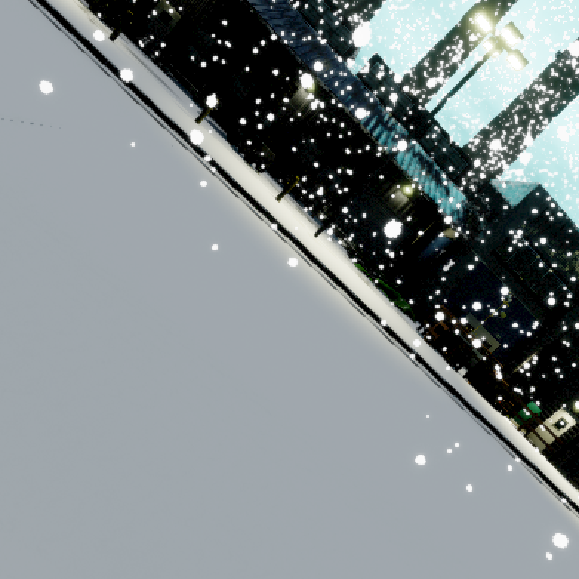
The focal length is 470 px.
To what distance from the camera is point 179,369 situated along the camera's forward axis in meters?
4.24

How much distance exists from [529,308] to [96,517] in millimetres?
29544

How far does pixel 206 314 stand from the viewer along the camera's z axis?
5.64m

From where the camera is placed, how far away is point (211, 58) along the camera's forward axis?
32050 mm

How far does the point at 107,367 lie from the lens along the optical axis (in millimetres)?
3539

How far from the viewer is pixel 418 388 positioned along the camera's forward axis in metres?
12.2

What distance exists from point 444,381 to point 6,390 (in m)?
14.8

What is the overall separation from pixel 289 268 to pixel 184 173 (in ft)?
10.5

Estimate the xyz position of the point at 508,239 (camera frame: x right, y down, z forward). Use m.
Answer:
(12.79, -2.86, 26.80)

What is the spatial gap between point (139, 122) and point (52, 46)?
7.11 ft

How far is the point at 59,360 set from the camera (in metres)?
3.25

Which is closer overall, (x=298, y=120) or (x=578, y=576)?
(x=578, y=576)

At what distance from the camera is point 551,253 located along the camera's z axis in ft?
87.8

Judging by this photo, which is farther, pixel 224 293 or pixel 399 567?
pixel 224 293

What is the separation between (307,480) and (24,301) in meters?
2.77

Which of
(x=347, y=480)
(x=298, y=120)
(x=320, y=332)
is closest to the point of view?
(x=347, y=480)

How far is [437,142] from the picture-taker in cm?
3552

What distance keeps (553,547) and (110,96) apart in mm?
14155

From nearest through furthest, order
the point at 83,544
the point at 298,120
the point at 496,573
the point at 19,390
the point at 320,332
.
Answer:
the point at 83,544 → the point at 19,390 → the point at 496,573 → the point at 320,332 → the point at 298,120

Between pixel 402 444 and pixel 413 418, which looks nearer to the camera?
pixel 402 444

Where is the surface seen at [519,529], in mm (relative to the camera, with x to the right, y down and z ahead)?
(4518, 4712, 8707)

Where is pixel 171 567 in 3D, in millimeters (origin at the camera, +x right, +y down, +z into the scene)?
(-635, 1522, 2547)

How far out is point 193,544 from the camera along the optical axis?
278 cm
